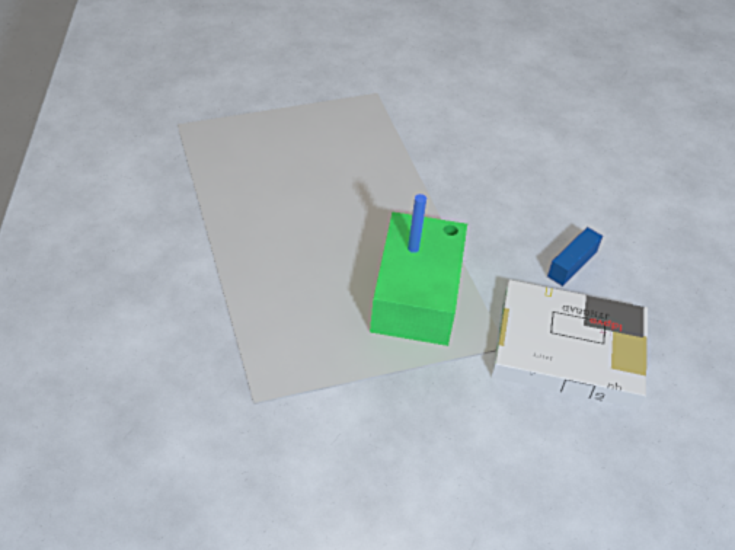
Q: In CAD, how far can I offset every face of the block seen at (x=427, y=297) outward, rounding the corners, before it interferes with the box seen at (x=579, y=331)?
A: 0.041 meters
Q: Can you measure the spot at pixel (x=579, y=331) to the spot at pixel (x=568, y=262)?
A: 0.076 meters
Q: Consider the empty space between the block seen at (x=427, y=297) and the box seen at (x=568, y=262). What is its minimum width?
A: 0.081 meters
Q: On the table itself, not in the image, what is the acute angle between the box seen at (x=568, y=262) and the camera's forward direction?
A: 37 degrees
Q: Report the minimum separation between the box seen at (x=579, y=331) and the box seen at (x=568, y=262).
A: 0.022 meters
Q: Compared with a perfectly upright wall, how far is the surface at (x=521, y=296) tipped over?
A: 90 degrees
